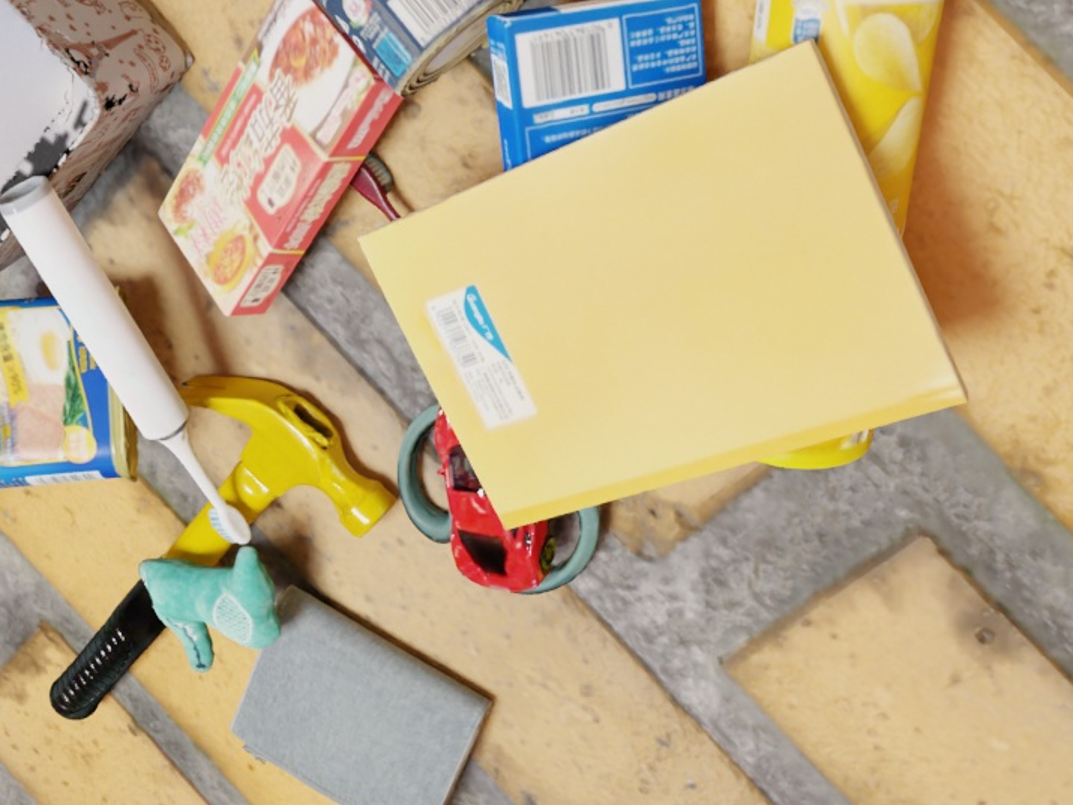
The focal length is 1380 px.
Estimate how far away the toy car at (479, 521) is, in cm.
64.4
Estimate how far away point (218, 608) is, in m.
0.727
